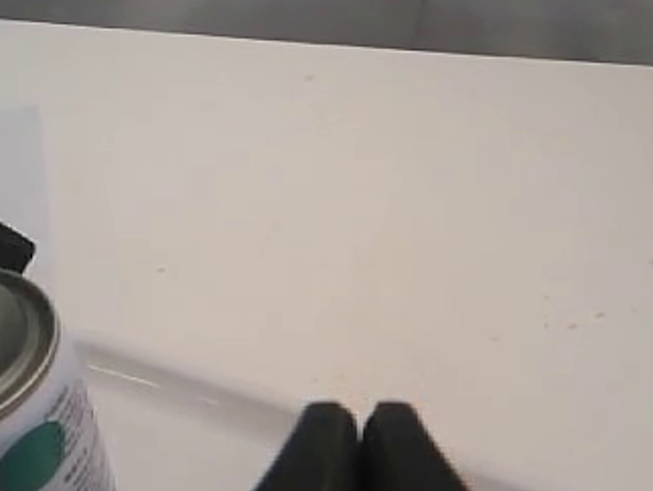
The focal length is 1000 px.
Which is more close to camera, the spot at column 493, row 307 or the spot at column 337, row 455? Pretty sure it's the spot at column 337, row 455.
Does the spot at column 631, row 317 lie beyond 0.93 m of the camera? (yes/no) No.
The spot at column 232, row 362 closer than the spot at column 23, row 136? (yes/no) Yes.
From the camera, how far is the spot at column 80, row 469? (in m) I'd estimate 0.266 m.
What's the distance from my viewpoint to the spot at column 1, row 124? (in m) Somewhere near 0.547 m.
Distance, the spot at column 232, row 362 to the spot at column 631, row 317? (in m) Best guess: 0.176 m.
